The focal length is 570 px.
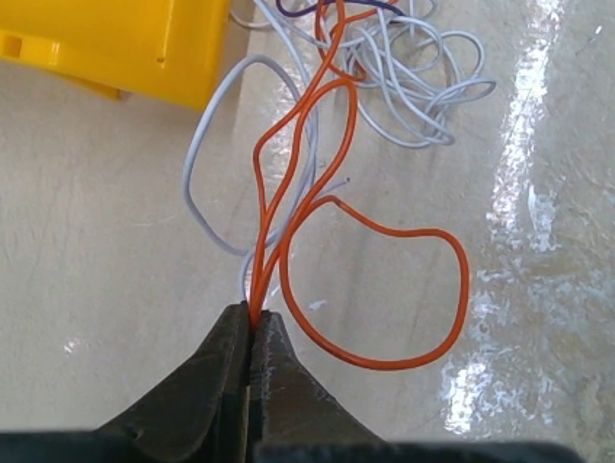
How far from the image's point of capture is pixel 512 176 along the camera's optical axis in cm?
24.6

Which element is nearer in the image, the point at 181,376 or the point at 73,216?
the point at 181,376

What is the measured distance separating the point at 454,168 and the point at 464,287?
5.2 centimetres

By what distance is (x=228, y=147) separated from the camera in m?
0.258

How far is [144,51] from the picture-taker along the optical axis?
25.8 cm

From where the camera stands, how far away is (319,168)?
0.254m

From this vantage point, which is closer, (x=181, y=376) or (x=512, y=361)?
(x=181, y=376)

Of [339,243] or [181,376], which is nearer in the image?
[181,376]

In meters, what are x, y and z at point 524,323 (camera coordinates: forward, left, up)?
(0.246, -0.093, -0.040)

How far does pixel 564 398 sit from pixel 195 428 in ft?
0.708

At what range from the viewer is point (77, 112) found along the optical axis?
265mm

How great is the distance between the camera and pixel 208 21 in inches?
8.80

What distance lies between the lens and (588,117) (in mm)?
242

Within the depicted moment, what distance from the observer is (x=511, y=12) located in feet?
0.802

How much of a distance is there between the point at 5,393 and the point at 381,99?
229 mm

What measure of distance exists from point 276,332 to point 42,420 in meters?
0.204

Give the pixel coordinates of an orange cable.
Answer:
[311,168]

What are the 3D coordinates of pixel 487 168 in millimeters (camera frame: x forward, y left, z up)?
(247, -77, 27)
